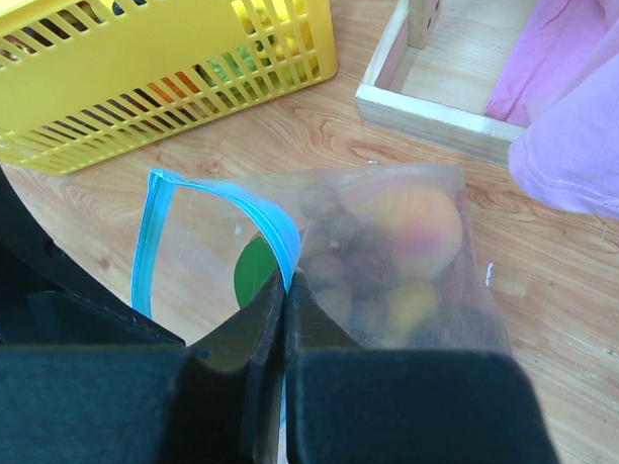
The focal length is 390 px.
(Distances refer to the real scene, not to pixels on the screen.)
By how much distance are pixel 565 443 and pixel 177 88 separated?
46.0cm

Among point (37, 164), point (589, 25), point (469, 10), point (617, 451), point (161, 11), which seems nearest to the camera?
point (161, 11)

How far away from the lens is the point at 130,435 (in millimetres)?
29

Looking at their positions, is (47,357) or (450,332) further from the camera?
(450,332)

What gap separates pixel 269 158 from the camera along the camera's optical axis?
43.6cm

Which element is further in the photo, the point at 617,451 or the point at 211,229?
the point at 211,229

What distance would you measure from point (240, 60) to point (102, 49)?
0.375ft

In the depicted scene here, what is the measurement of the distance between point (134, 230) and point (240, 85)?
0.691 feet

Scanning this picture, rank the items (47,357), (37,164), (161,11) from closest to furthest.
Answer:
1. (47,357)
2. (161,11)
3. (37,164)

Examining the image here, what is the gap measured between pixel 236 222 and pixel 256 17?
7.96 inches

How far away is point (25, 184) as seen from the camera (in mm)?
521

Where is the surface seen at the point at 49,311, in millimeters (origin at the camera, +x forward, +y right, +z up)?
(152, -102, -31)

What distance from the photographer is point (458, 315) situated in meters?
0.341

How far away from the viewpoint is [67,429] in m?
0.029

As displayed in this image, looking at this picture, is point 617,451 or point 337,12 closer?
point 617,451

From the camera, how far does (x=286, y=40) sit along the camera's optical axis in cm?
34.9

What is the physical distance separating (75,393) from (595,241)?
40.7cm

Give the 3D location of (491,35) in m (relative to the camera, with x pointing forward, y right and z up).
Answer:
(0.396, 0.184, 0.199)

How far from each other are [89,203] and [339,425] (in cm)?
53.6

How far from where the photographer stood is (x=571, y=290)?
335mm

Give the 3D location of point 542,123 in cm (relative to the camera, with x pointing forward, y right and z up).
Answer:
(17.7, 10.5, 4.9)

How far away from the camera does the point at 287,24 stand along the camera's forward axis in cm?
32.7

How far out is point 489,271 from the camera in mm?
355
